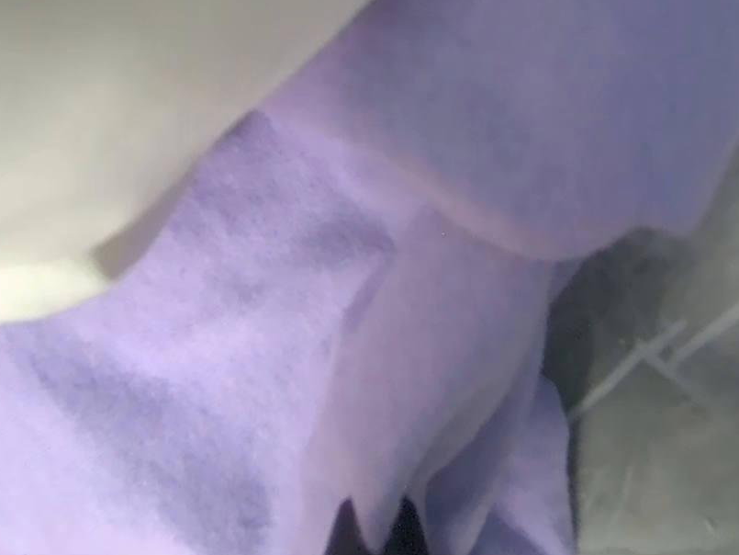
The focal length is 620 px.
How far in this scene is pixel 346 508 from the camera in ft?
0.309

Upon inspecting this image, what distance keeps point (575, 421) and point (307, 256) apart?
58mm

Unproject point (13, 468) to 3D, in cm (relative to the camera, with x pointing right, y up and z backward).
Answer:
(-7.0, -3.4, -12.9)

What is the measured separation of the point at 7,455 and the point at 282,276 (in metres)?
0.067

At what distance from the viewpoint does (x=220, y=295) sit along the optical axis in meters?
0.111

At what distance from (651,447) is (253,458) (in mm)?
69

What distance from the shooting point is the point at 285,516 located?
11.9 centimetres

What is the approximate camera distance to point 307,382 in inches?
4.37

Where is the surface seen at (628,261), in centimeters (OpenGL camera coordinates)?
(4.5, 0.3, -10.7)

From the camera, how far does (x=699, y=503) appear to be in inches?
4.17

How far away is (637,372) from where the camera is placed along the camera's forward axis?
10.9cm

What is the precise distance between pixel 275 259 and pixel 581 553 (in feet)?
0.251

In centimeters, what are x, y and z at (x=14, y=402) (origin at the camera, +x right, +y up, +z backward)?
(-6.7, -2.1, -12.3)

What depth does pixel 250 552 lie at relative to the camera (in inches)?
4.80

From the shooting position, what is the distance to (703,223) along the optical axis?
98 mm

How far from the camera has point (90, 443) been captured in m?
0.121
